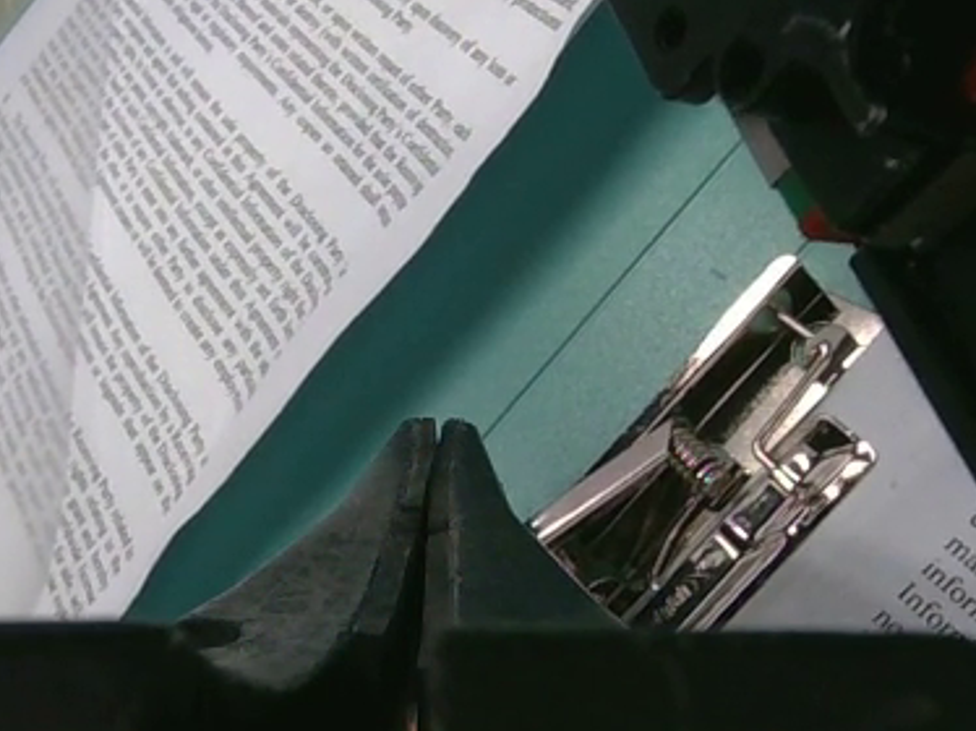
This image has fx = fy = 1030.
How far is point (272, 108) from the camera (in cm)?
23.3
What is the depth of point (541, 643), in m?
0.034
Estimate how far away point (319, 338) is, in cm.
20.0
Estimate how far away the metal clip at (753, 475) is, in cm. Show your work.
Real size ~ 3.0 cm
Endpoints: (663, 390), (810, 528)
Size in the image = sqrt((810 - 663)**2 + (528 - 390)**2) = 202 px
Distance from the camera = focal length * real size / size in the image = 1030 * 3.0 / 202 = 15.3 cm
